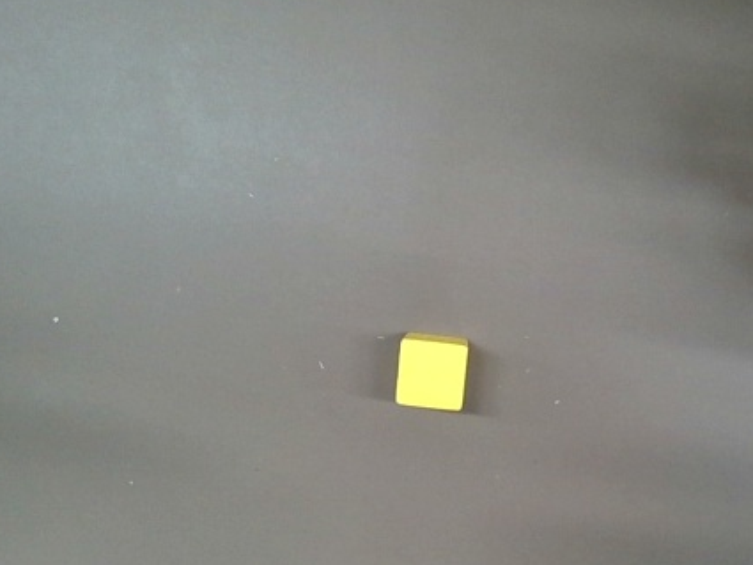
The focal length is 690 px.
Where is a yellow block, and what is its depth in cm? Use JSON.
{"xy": [433, 360], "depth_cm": 50.8}
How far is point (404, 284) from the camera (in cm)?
54.7
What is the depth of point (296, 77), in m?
0.521
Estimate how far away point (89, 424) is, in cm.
57.2
